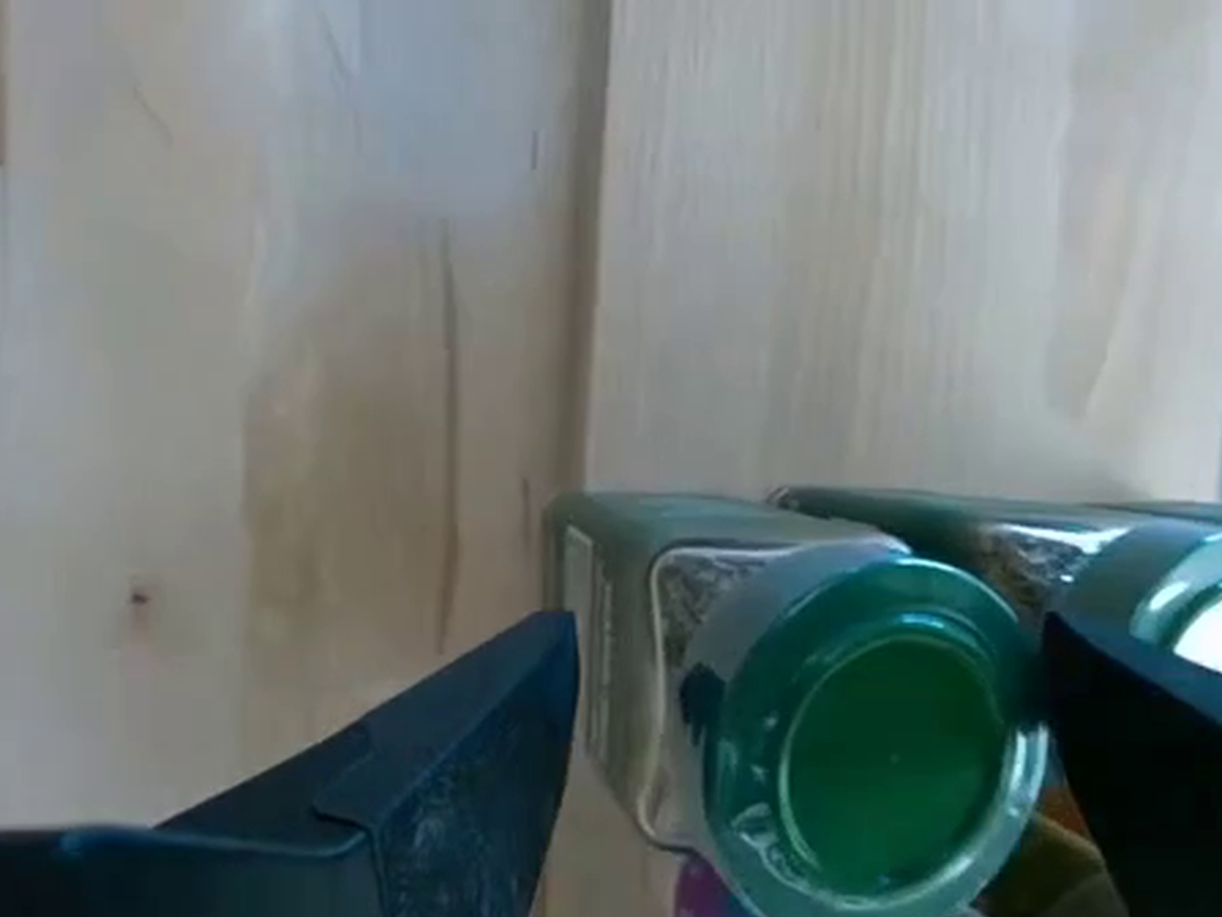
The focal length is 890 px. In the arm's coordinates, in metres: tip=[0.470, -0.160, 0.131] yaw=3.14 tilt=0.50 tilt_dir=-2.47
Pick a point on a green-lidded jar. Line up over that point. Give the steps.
Green-lidded jar: at (866, 724)
Where the gripper would land: (816, 645)
Offset right in the image ≈ -0.002 m
Offset up in the image ≈ -0.006 m
Image right, in the arm's axes = (cos(yaw), sin(yaw)) = (cos(3.14), sin(3.14)) = (-1.000, 0.002)
Image up, in the arm's axes = (-sin(yaw), cos(yaw)) = (-0.002, -1.000)
Move = offset right × image right + offset up × image up = -0.002 × (-1.000, 0.002) + (-0.006) × (-0.002, -1.000) = (0.002, 0.006) m
Goal = tip + move = (0.470, -0.160) + (0.002, 0.006) = (0.472, -0.154) m
Distance to move = √(0.002² + 0.006²) = 0.006 m
Lined up before moving (within 0.02 m)? 0.006 < 0.02, so yes
